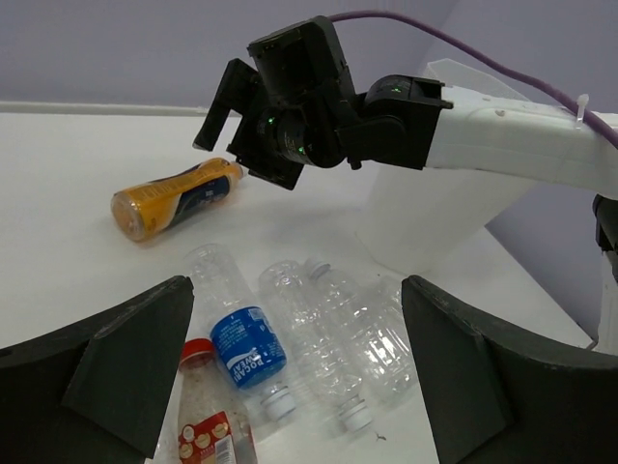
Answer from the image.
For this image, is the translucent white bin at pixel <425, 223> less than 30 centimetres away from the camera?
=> no
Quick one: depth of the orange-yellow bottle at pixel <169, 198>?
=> around 48.1 centimetres
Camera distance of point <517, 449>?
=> around 7.0 centimetres
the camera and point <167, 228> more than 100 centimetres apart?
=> no
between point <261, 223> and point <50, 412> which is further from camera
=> point <261, 223>
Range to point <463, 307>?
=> around 10.4 centimetres
